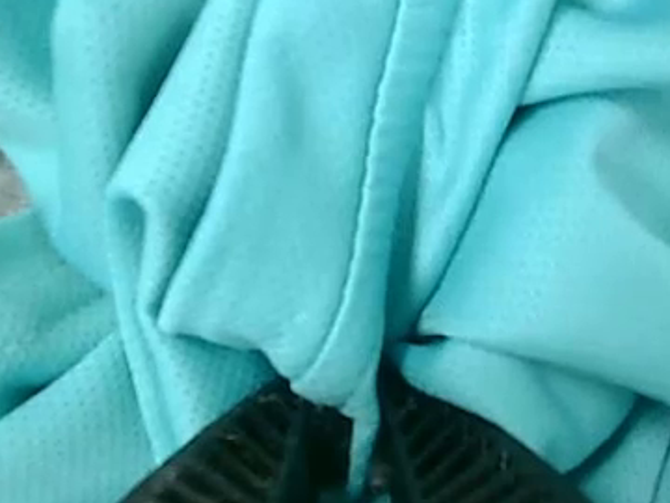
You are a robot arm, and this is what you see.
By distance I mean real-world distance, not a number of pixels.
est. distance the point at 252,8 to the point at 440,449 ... 6 centimeters.
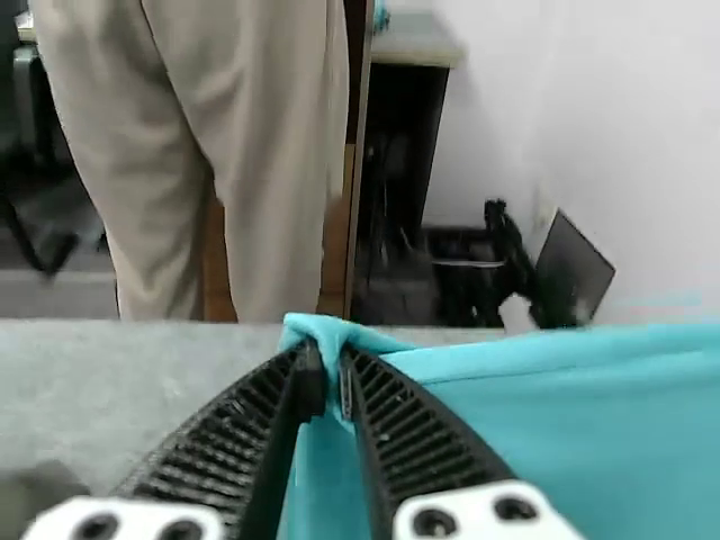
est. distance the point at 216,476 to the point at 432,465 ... 4 centimeters.
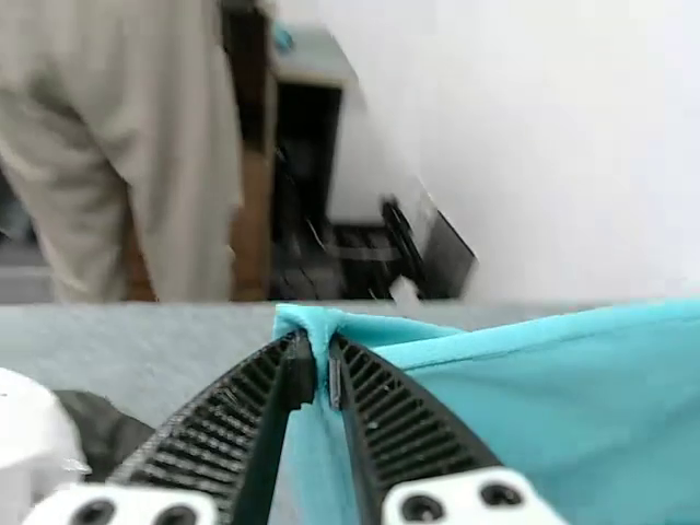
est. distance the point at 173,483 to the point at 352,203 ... 177 centimeters.
